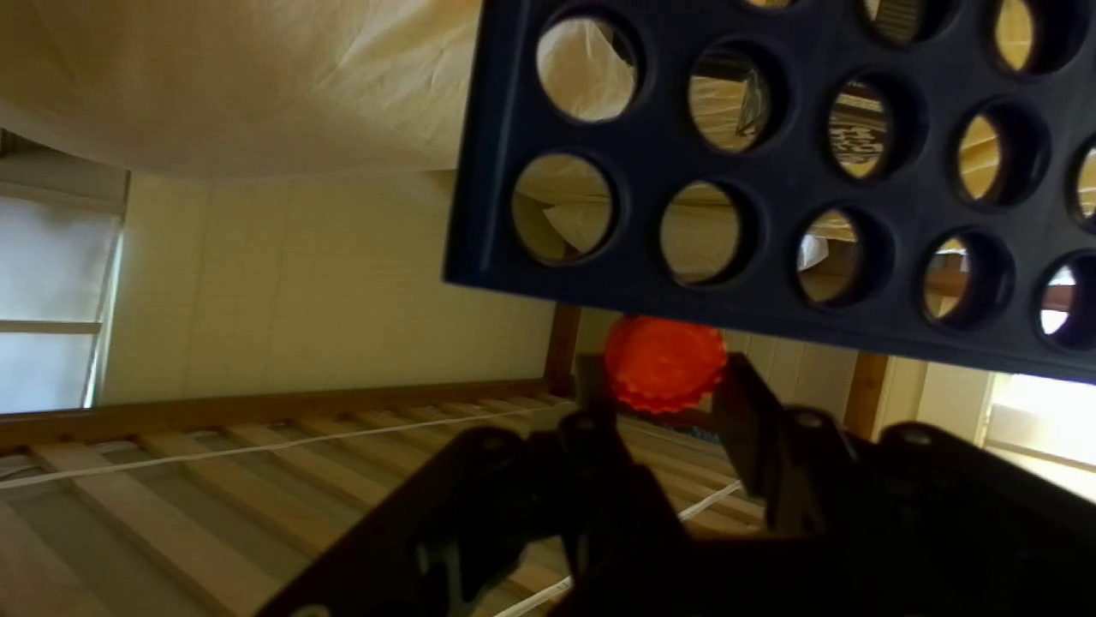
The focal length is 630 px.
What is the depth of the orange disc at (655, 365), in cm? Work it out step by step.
Real span ≈ 3.0 cm
Edges: (605, 357), (721, 376)
Apparent span = sqrt((721 - 605)^2 + (376 - 357)^2) = 118 px
Depth = focal length * real span / apparent span = 630 * 3.0 / 118 = 16.0 cm
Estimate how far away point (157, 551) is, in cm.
74.0
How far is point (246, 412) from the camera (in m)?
1.26
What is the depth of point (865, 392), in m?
1.53
